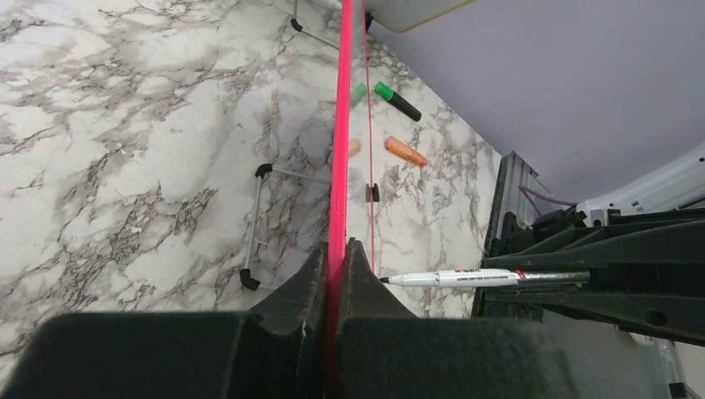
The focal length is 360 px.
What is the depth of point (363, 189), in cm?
52.2
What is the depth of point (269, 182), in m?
0.439
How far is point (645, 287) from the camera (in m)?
0.199
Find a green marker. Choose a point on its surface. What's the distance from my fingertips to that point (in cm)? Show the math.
Where the fingertips would meet: pixel (338, 249), depth: about 14.9 cm
Green marker: pixel (382, 91), depth: about 66.2 cm
Forward = object depth - fingertip depth = 66.2 - 14.9 = 51.3 cm
Right of the fingertips: about 5.7 cm
Down from the fingertips: about -22.6 cm
Distance = sqrt(forward^2 + right^2 + down^2) = sqrt(51.3^2 + 5.7^2 + (-22.6)^2) = 56.3 cm
